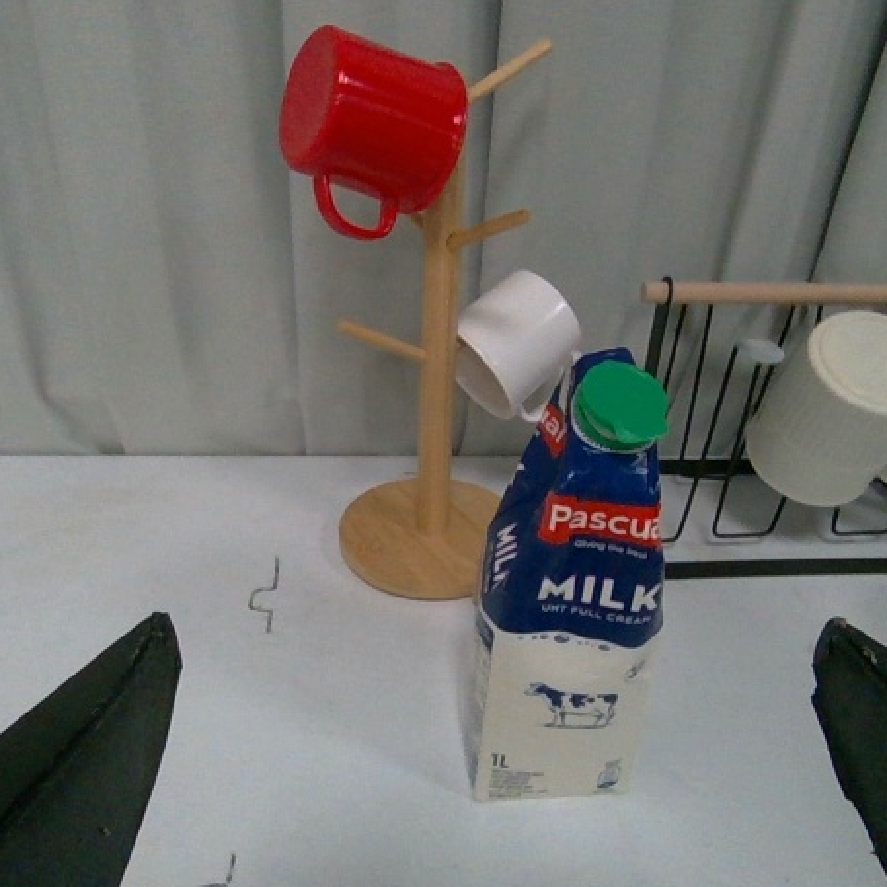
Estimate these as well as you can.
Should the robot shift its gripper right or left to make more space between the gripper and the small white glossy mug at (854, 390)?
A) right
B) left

B) left

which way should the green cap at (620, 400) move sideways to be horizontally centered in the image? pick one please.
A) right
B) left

B) left

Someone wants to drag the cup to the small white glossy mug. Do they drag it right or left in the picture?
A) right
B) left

A) right

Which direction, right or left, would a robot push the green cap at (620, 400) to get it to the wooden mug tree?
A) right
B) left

B) left

